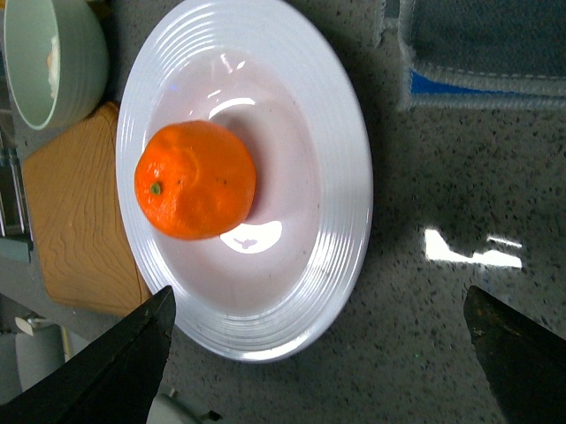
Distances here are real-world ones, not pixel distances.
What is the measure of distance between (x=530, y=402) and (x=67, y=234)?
1.593 feet

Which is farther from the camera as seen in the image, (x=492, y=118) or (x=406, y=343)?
(x=406, y=343)

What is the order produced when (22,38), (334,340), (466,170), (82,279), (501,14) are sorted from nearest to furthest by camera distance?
(501,14) < (466,170) < (334,340) < (22,38) < (82,279)

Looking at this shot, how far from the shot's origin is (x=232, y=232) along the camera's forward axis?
9.60 inches

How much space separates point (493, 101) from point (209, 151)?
13.6cm

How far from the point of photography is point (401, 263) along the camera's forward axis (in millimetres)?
182

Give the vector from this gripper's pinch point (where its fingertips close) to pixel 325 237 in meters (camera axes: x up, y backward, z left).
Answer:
(0.012, -0.072, -0.013)

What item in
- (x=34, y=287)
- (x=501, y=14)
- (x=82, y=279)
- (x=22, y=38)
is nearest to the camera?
(x=501, y=14)

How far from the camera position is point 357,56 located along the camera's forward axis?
0.181 m

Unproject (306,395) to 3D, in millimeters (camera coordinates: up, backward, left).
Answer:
(-120, -235, -15)

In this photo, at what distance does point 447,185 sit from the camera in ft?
0.537

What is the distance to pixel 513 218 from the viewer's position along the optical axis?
149mm

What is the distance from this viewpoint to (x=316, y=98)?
16.4 centimetres

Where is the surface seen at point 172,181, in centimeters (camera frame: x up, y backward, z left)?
(1.9, -18.9, 5.9)

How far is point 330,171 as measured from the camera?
166 millimetres

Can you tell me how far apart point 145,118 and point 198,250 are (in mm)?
106

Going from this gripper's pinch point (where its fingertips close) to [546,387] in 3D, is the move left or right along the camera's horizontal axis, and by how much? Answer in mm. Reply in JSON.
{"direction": "right", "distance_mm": 47}

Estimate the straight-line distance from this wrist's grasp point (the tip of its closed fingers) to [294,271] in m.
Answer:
0.100

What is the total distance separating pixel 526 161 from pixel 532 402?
10.3 cm

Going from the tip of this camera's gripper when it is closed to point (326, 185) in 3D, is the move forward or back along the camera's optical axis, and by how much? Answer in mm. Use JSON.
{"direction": "forward", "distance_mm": 68}

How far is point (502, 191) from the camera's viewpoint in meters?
0.150

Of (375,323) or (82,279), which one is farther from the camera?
(82,279)

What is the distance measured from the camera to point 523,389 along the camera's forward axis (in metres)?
0.079

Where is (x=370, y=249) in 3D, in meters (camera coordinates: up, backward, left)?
(-0.018, -0.192, -0.048)

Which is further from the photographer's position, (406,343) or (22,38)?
(22,38)

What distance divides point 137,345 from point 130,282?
29.0 cm

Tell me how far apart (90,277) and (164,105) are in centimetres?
25.5
